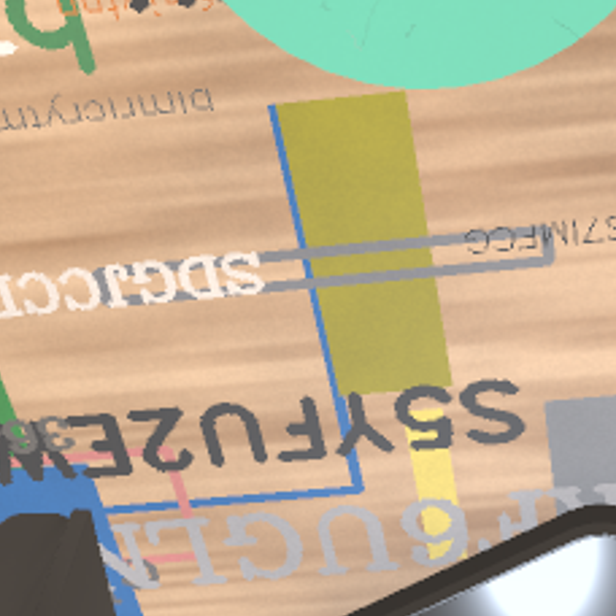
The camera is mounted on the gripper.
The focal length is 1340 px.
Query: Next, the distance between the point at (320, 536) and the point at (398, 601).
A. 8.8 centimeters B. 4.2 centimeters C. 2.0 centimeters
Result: C
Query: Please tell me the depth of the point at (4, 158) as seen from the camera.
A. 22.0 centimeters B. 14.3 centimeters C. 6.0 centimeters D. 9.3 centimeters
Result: A
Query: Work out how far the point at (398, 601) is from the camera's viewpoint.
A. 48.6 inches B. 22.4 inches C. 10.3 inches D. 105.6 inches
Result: C
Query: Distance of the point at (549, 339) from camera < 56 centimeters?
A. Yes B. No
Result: A
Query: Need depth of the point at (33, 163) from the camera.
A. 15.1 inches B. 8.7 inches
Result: B
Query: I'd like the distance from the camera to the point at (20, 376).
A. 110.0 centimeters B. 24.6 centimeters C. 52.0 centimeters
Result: B
